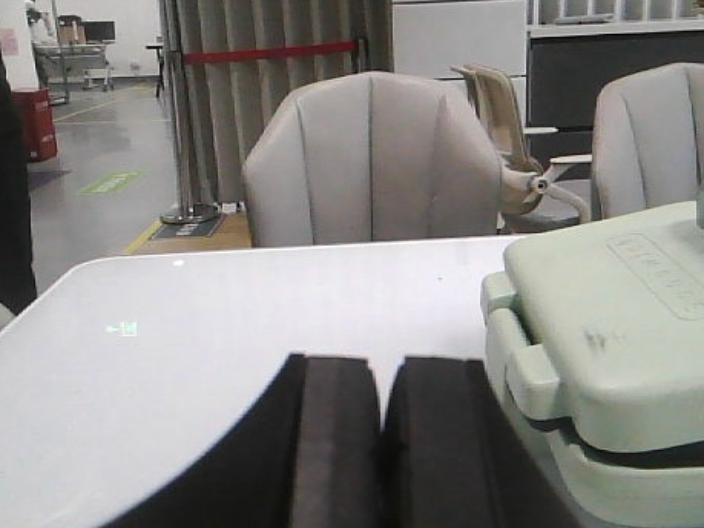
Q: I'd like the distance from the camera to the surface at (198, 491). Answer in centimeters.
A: Its depth is about 7.9 cm.
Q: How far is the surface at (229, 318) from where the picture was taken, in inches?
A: I'd estimate 29.0 in.
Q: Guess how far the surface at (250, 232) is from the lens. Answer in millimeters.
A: Depth: 1450 mm.
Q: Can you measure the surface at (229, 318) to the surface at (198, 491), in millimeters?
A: Just about 667 mm.
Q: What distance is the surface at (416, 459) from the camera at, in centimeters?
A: About 8.8 cm.
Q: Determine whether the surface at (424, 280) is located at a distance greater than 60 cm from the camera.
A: Yes
